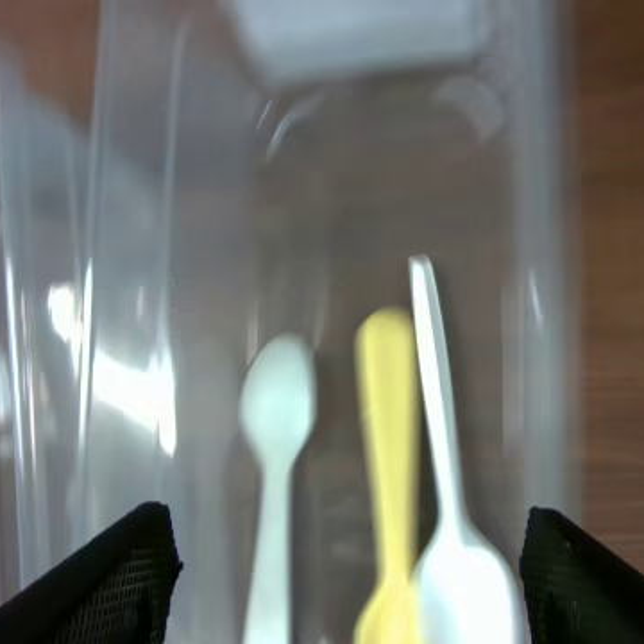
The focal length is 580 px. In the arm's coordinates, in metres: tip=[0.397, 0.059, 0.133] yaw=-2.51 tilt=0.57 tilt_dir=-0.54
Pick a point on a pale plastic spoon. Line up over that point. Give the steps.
Pale plastic spoon: at (466, 582)
Where the gripper would land: (436, 439)
Gap right in the image ≈ 0.012 m
Gap up in the image ≈ -0.052 m
Image right, in the arm's axes = (cos(yaw), sin(yaw)) = (cos(-2.51), sin(-2.51)) = (-0.807, -0.590)
Image up, in the arm's axes = (-sin(yaw), cos(yaw)) = (0.590, -0.807)
Move = gap right · image right + gap up · image up = 0.012 · (-0.807, -0.590) + (-0.052) · (0.590, -0.807) = (-0.040, 0.035) m
New position = tip + move = (0.397, 0.059) + (-0.040, 0.035) = (0.357, 0.094) m
Length of the move = √((-0.040)² + 0.035²) = 0.053 m
Lined up to begin with (within 0.02 m)? 0.053 ≥ 0.02, so no
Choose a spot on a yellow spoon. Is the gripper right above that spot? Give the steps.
Yellow spoon: at (385, 340)
Where the gripper would land: (436, 439)
Gap right in the image ≈ -0.021 m
Gap up in the image ≈ 0.040 m
Image right, in the arm's axes = (cos(yaw), sin(yaw)) = (cos(-2.51), sin(-2.51)) = (-0.807, -0.590)
Image up, in the arm's axes = (-sin(yaw), cos(yaw)) = (0.590, -0.807)
Move = gap right · image right + gap up · image up = -0.021 · (-0.807, -0.590) + 0.040 · (0.590, -0.807) = (0.041, -0.020) m
New position = tip + move = (0.397, 0.059) + (0.041, -0.020) = (0.438, 0.039) m
Length of the move = √(0.041² + (-0.020)²) = 0.046 m
Lined up (within 0.02 m)? 0.046 ≥ 0.02, so no
